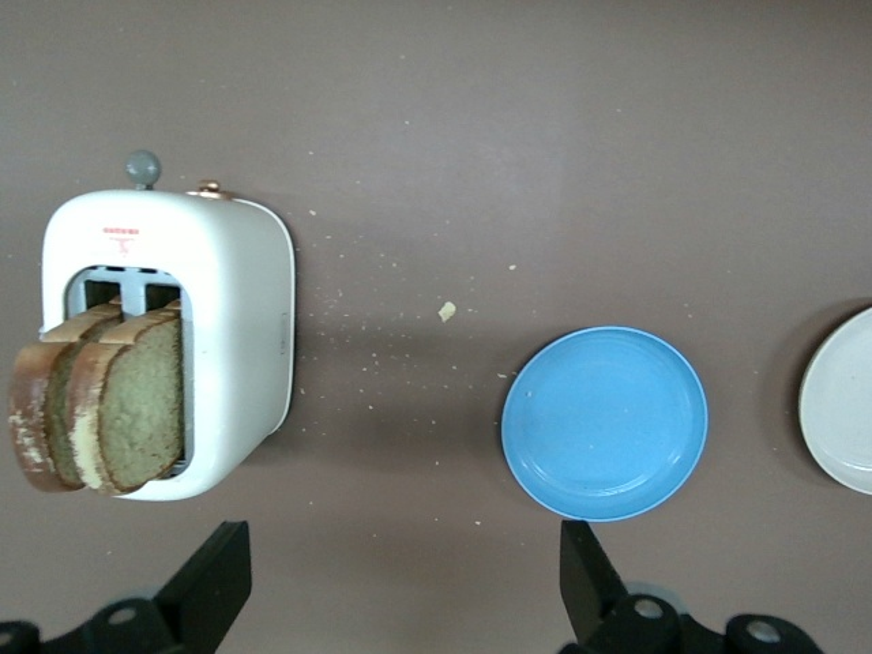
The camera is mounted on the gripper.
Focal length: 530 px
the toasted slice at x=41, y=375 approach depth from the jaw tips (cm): 13.4
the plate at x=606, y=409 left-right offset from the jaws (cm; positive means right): 17.5
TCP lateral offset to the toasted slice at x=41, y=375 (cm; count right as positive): -21.6
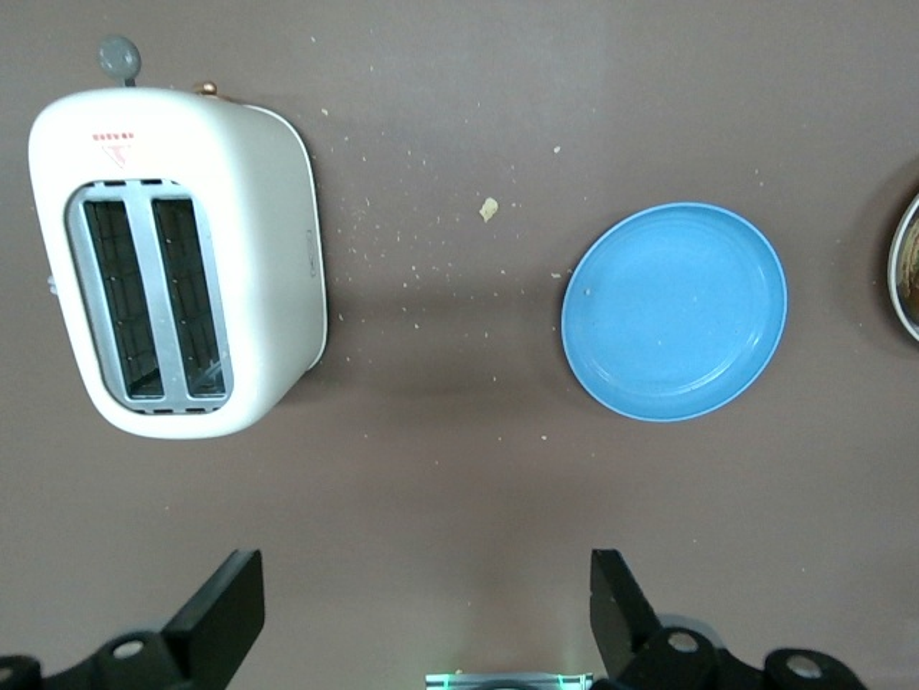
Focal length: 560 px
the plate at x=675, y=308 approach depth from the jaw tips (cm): 35.0
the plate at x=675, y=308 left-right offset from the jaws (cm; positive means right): 20.2
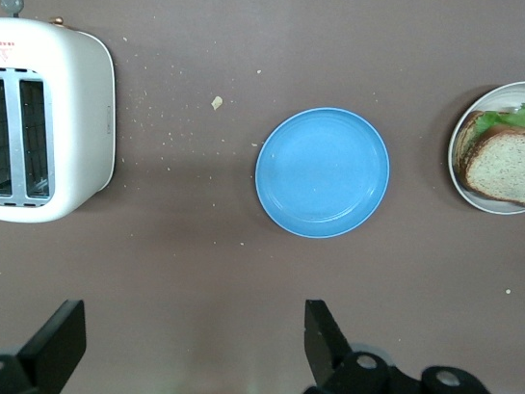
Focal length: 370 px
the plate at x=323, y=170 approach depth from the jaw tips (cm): 40.8
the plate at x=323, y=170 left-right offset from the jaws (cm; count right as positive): 16.7
